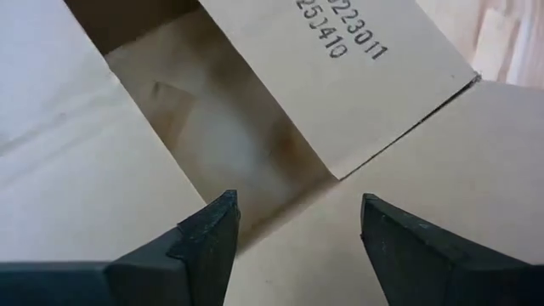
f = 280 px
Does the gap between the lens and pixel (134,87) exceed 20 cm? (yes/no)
yes
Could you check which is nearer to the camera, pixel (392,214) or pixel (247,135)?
pixel (392,214)
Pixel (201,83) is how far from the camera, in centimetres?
29.1
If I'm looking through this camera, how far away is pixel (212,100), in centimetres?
29.0
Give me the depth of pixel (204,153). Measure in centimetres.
28.2
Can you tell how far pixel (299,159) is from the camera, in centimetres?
29.0
